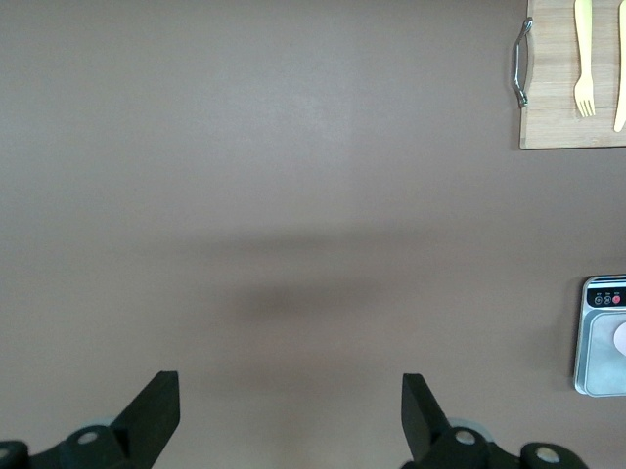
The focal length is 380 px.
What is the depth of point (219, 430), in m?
0.629
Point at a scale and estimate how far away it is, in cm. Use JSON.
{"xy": [601, 354], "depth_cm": 59.6}
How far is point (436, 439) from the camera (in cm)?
11.2
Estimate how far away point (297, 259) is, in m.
0.580
